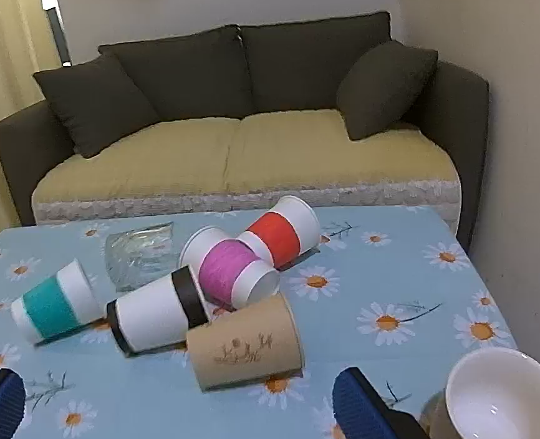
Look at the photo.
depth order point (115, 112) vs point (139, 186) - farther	Point (115, 112)
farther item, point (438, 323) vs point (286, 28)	Point (286, 28)
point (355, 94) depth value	106.1 cm
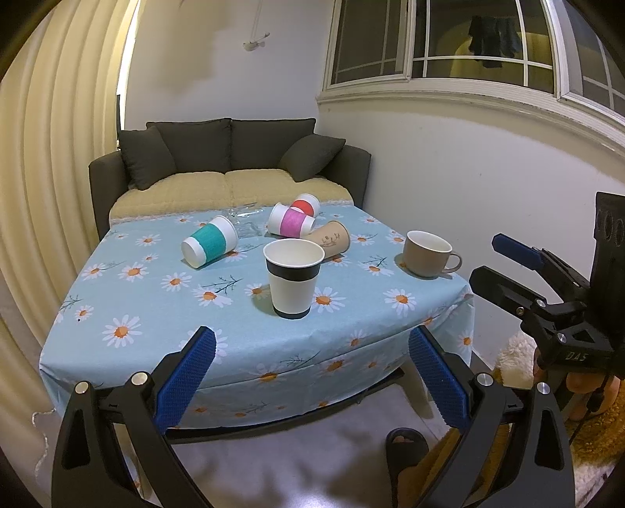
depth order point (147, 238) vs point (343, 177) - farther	Point (343, 177)
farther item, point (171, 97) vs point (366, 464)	Point (171, 97)
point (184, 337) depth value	26.6 cm
